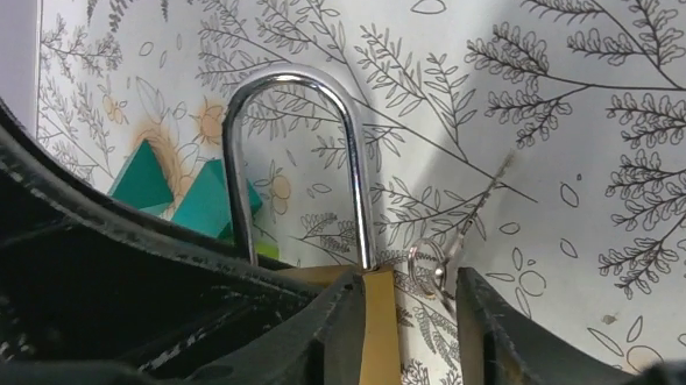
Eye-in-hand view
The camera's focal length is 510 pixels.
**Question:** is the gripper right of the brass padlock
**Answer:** Yes

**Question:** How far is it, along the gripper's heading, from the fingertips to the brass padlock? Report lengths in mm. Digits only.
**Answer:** 79

